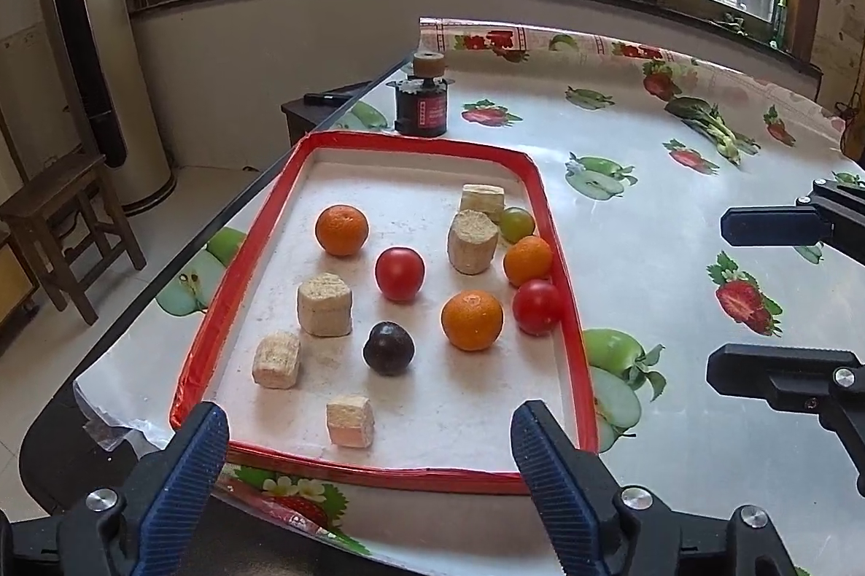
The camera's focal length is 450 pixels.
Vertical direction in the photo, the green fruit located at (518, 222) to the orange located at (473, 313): down.
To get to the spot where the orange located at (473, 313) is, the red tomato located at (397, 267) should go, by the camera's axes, 40 millimetres to the right, 26 millimetres down and 32 millimetres back.
